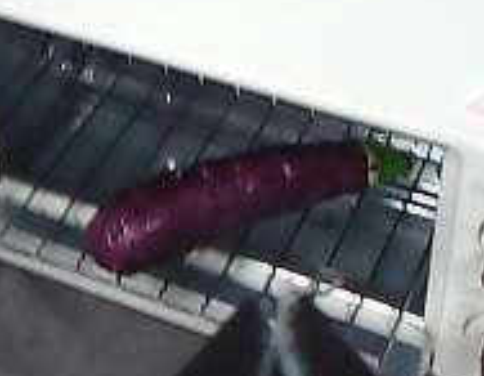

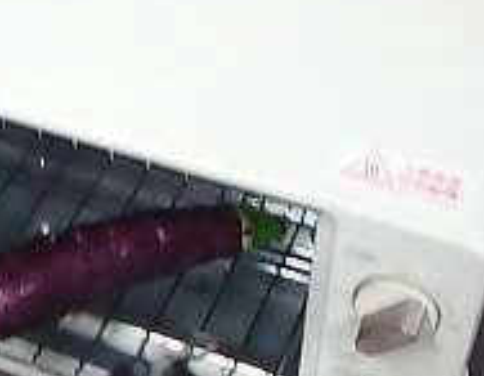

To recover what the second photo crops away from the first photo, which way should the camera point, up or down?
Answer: down
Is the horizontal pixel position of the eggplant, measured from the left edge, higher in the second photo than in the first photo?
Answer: no
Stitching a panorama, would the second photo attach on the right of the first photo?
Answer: yes
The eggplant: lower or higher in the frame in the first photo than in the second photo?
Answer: higher
